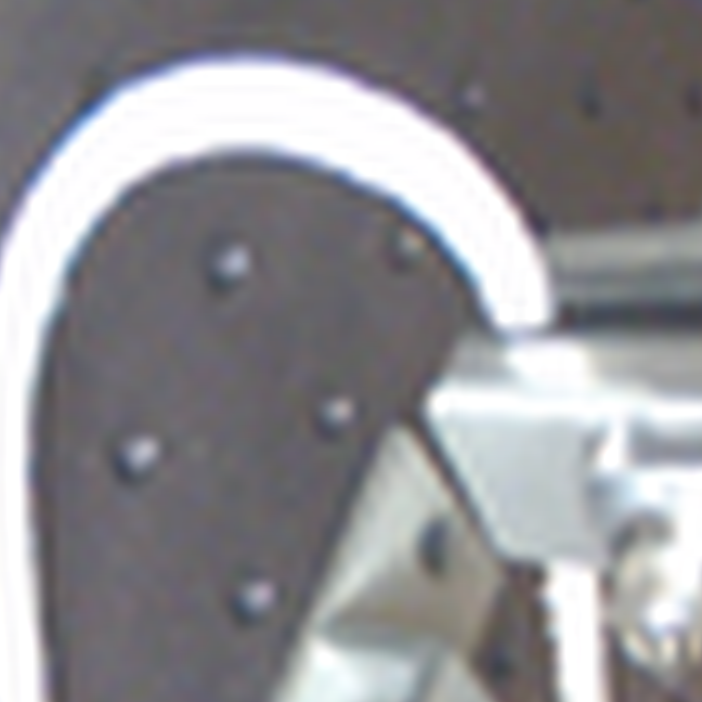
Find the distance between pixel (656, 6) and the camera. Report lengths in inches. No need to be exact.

10 in, roughly.

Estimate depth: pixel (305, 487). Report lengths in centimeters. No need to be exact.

Close to 19 cm.

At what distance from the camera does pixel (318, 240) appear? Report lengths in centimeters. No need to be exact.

The depth is 20 cm.

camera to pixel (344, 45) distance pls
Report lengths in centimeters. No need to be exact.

20 cm, roughly.

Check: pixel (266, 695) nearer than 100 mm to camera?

no

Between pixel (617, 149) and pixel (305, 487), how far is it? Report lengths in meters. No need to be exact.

About 0.09 m, straight-line.

